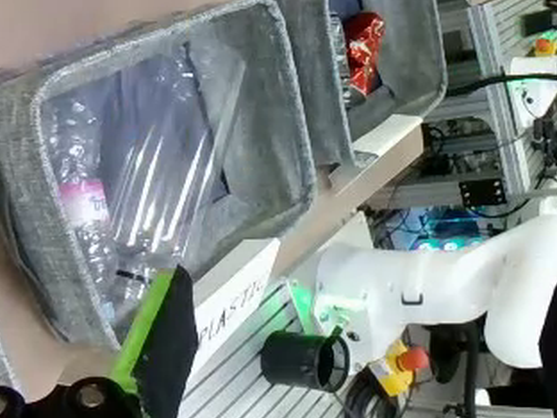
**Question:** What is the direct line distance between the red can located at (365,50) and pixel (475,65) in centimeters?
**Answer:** 126.2

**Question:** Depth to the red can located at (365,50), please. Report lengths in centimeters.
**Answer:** 79.9

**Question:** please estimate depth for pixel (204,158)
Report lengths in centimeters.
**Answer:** 64.3

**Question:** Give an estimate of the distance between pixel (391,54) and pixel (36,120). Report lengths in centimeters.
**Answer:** 63.1

